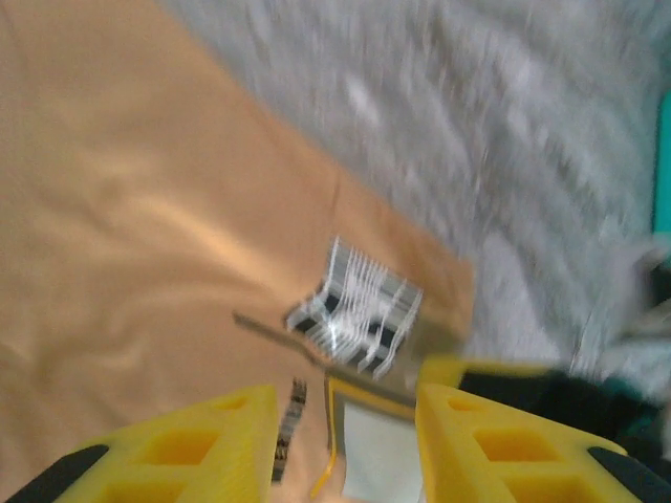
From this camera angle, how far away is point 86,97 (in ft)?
0.534

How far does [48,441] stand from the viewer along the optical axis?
154 mm

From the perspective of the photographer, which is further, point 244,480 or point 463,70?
point 463,70

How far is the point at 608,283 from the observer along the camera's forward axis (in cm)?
40.9

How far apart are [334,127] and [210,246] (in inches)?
3.78

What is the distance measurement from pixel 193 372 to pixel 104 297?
0.050 metres

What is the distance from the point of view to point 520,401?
161 millimetres

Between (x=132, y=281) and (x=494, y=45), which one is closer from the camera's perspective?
(x=132, y=281)

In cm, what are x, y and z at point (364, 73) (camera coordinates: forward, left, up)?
(24.0, -1.4, 10.5)

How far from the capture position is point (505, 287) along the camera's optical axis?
0.313 m

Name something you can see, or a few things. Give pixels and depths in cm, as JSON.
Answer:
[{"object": "t-shirt", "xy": [136, 210], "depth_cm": 17.3}]

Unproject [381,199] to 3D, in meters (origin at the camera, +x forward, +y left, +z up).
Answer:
(0.246, -0.024, 0.031)

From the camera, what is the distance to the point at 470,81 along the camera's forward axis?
293 millimetres

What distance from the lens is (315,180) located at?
221 mm

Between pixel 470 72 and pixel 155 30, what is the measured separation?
0.694 ft

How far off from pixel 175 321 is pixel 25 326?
0.175ft

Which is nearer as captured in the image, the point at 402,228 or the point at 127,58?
the point at 127,58

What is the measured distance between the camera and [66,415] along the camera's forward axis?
0.158 metres
